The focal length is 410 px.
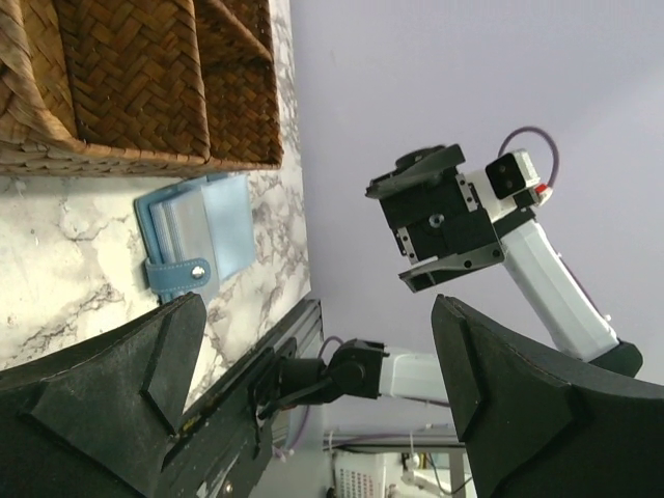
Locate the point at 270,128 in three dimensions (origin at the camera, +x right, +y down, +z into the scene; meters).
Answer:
(-0.058, -0.111, 0.358)

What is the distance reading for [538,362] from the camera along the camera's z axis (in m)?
0.085

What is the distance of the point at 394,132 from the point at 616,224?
449mm

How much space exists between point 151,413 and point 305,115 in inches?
30.36

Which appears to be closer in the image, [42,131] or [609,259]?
[42,131]

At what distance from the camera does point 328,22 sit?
790 mm

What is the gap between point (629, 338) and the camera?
766 mm

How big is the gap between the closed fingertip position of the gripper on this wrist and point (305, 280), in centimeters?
63.5

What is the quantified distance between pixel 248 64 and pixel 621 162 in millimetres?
713

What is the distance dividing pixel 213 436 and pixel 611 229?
76.2cm

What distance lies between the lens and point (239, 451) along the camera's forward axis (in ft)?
1.386

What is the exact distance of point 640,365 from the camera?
0.448m

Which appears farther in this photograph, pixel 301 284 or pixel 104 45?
pixel 301 284

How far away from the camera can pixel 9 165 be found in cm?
14.9

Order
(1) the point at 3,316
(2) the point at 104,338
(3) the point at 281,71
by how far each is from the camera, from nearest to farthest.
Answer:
1. (2) the point at 104,338
2. (1) the point at 3,316
3. (3) the point at 281,71

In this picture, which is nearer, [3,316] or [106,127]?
[3,316]

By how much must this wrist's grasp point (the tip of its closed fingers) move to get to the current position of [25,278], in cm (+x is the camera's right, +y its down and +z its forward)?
(-14.2, -0.7, 4.4)

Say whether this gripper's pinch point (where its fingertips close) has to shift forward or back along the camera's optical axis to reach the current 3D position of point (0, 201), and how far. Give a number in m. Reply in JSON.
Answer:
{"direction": "forward", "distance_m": 0.034}

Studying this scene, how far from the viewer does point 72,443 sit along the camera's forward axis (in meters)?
0.077

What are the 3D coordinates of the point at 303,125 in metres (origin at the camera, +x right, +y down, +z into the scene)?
(-0.064, -0.259, 0.814)

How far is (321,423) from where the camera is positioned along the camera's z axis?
836 mm

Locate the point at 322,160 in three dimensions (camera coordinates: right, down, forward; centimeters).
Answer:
(-2.7, -18.8, 81.8)

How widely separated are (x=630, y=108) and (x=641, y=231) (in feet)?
0.739

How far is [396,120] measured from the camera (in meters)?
0.792

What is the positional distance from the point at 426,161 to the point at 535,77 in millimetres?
498

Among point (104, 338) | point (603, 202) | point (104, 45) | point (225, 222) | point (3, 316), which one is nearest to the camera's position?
point (104, 338)

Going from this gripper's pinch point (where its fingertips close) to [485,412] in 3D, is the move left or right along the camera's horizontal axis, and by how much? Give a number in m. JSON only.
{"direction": "right", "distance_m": 0.045}
